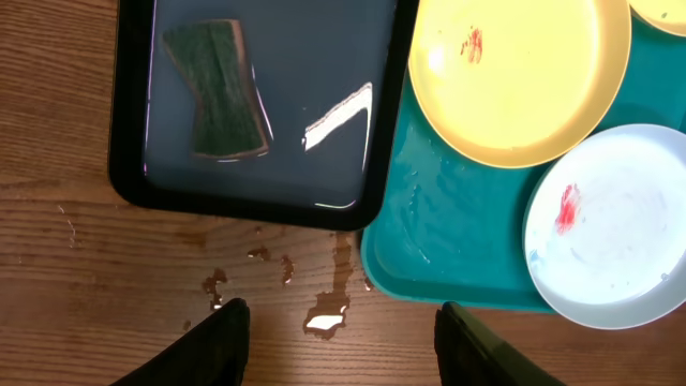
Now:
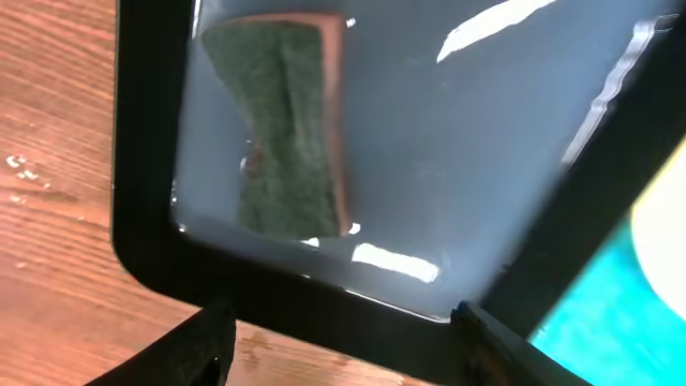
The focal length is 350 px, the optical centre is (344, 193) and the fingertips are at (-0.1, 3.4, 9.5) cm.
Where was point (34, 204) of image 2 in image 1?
[18, 195]
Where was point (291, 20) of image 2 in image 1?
[213, 21]
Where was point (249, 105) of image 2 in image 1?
[194, 69]
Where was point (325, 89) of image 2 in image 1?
[238, 57]
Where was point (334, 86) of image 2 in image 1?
[243, 56]
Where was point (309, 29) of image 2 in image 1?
[224, 22]
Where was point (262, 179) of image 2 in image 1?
[208, 115]
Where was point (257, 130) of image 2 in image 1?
[202, 83]
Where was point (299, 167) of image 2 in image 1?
[230, 104]
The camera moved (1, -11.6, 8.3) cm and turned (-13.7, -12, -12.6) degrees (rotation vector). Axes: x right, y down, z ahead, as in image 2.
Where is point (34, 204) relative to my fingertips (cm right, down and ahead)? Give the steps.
Same point in image 1: (18, 195)
Lens distortion: small
Corrected for the turn = (18, 195) rotated by (13.7, 12, 12.6) degrees = (137, 59)
Disparity in y = 59 - 204 = -145 px
Pixels from centre = 59 - 193 = -134 px
Depth = (focal length × move down - pixels from centre × move ahead) / disparity = (350 × (-11.6) - (-134) × 8.3) / (-145) = (-4060 - (-1112.2)) / (-145) = -2947.8 / (-145) = 20.3 cm
Right of the camera ≈ -18.3 cm
Down from the camera ≈ 0.6 cm
From the fingertips = (right, down, depth) - fingertips = (-18.3, 0.6, 20.3) - (-0.1, 3.4, 9.5) = (-18.2, -2.8, 10.8) cm
Between the fingers? no
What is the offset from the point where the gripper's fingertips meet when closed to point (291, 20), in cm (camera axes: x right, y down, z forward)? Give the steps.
Same point in image 1: (213, 21)
Lens distortion: small
Corrected for the turn = (213, 21) rotated by (13.7, 12, 12.6) degrees = (331, -108)
Disparity in y = -108 - 20 = -128 px
Pixels from centre = -108 - 193 = -301 px
Depth = (focal length × move down - pixels from centre × move ahead) / disparity = (350 × (-11.6) - (-301) × 8.3) / (-128) = (-4060 - (-2498.3)) / (-128) = -1561.7 / (-128) = 12.2 cm
Right of the camera = (x - centre x) × depth / focal length = (291 - 344) × 12.2 / 350 = -1.8 cm
Down from the camera = (y - centre y) × depth / focal length = (20 - 193) × 12.2 / 350 = -6.0 cm
From the fingertips = (right, down, depth) - fingertips = (-1.8, -6.0, 12.2) - (-0.1, 3.4, 9.5) = (-1.7, -9.4, 2.7) cm
Between the fingers? no
